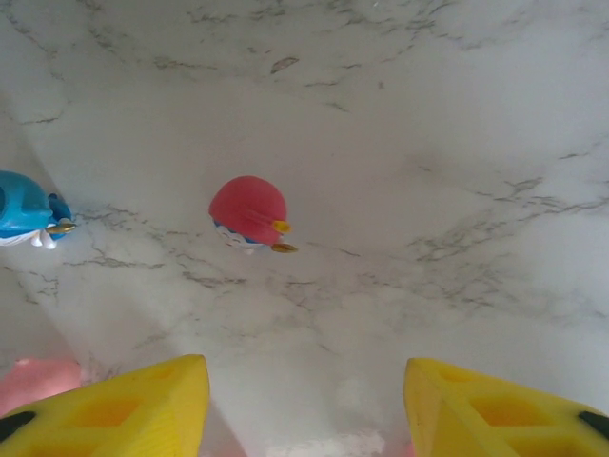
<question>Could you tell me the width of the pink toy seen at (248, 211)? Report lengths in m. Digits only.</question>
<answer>0.026</answer>
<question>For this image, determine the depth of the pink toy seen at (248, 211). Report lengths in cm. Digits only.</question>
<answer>13.4</answer>
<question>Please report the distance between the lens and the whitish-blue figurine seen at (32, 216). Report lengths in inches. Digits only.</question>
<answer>5.6</answer>
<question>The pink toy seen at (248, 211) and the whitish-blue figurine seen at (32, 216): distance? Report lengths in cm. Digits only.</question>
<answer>8.4</answer>
